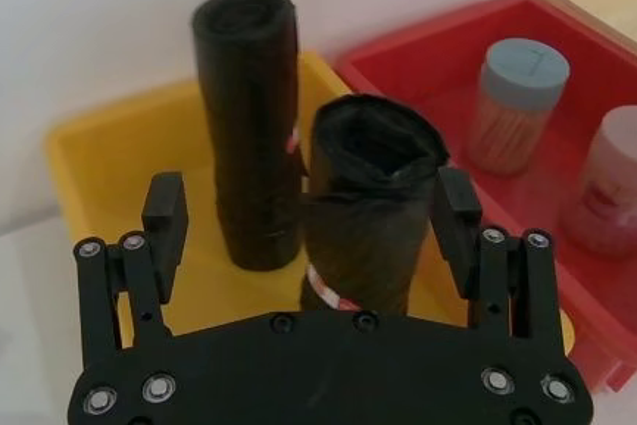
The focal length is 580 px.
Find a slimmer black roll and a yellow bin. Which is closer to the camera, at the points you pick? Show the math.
Slimmer black roll: pixel (244, 30), depth ≈ 25.3 cm
Yellow bin: pixel (108, 152), depth ≈ 35.7 cm
Depths: 25.3 < 35.7
Answer: slimmer black roll
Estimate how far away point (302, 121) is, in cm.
40.6
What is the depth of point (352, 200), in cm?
18.7
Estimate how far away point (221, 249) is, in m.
0.36
